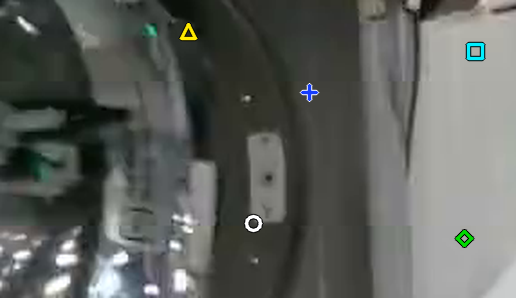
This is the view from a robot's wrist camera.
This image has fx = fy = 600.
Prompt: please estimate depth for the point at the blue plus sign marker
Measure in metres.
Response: 0.553

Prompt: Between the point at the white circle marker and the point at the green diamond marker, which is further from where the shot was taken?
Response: point at the green diamond marker

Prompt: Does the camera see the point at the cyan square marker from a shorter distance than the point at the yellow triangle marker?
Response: no

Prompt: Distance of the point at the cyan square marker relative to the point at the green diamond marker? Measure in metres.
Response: 0.385

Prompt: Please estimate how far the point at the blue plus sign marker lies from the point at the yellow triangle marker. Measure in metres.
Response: 0.132

